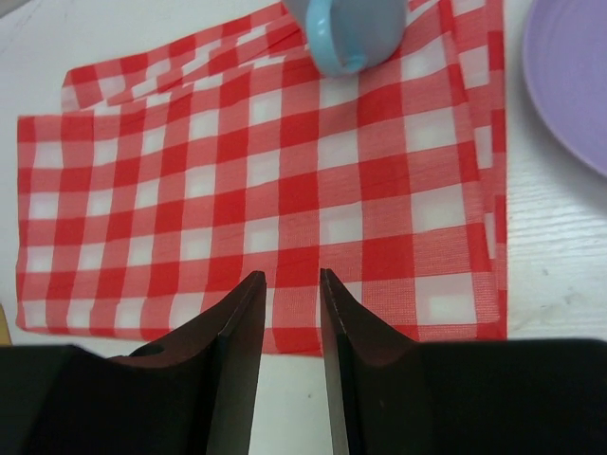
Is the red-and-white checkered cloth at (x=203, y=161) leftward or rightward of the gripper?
left
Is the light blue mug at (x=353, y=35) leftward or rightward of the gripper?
right
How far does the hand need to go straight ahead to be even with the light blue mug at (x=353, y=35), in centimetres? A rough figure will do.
17
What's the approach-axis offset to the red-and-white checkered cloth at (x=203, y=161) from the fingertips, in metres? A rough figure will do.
0.18
